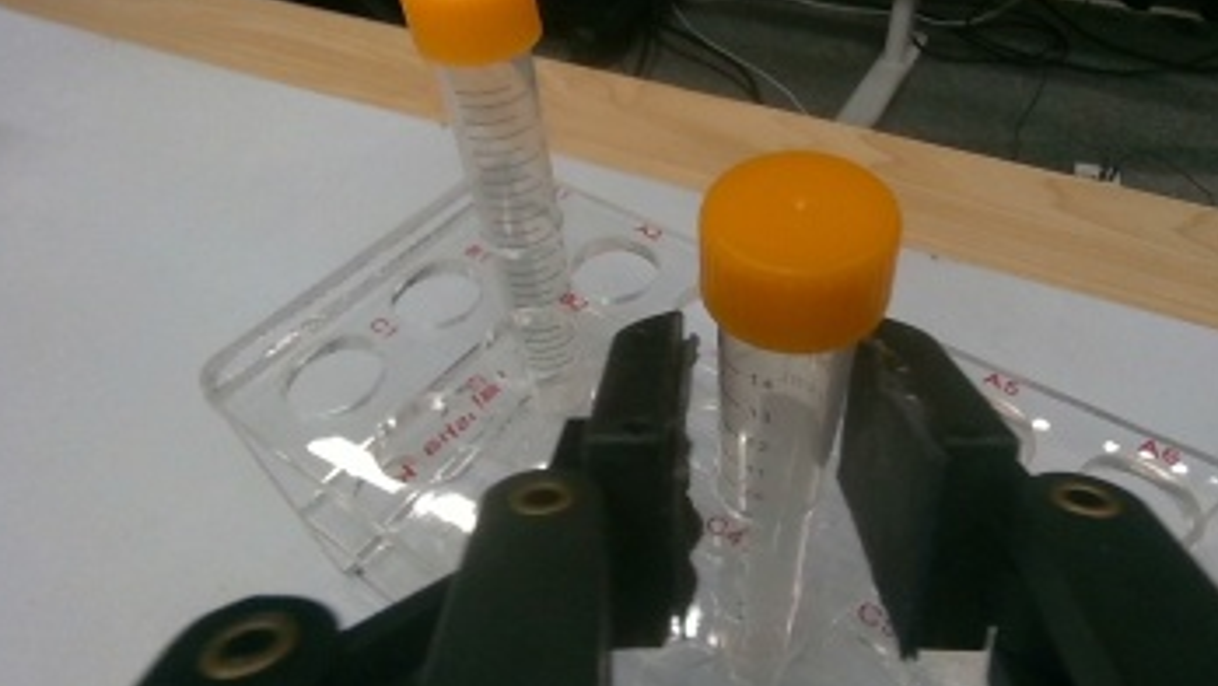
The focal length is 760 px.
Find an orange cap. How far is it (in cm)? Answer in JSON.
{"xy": [799, 218], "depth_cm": 6.4}
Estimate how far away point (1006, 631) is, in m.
0.072
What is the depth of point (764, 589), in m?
0.100
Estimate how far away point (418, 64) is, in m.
0.390
